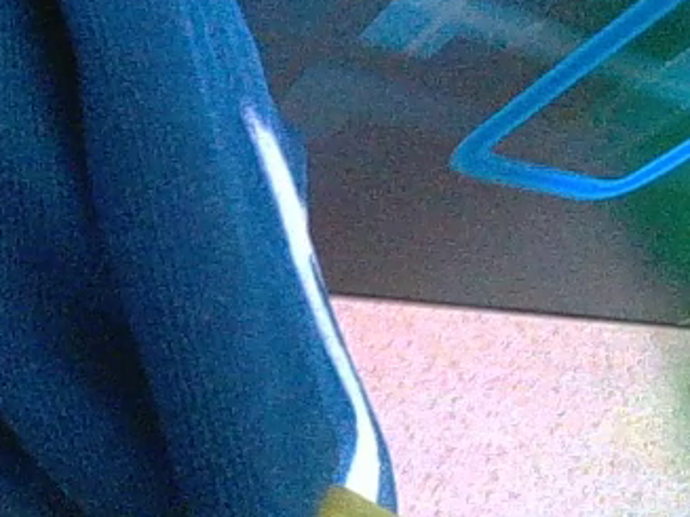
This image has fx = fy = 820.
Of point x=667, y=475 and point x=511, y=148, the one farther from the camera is point x=667, y=475.
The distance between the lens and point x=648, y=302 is 64.9 cm.
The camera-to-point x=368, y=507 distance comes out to 8.6 cm.
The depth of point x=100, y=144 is 5.9 cm.
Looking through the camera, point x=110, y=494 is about 6.9 cm away.
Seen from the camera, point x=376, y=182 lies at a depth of 39.7 cm.
